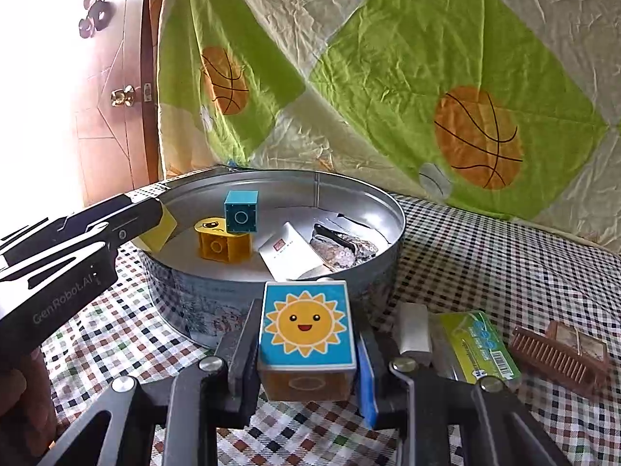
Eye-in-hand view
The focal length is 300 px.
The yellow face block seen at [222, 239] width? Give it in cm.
Roughly 5.4 cm

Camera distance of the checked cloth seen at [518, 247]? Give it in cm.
Roughly 34.1 cm

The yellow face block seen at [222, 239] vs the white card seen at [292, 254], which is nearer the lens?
The white card

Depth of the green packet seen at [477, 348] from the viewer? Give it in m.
Roughly 0.164 m

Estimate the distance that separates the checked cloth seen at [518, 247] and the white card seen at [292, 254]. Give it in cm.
Roughly 32.8 cm

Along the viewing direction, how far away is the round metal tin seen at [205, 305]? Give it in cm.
Roughly 17.6 cm

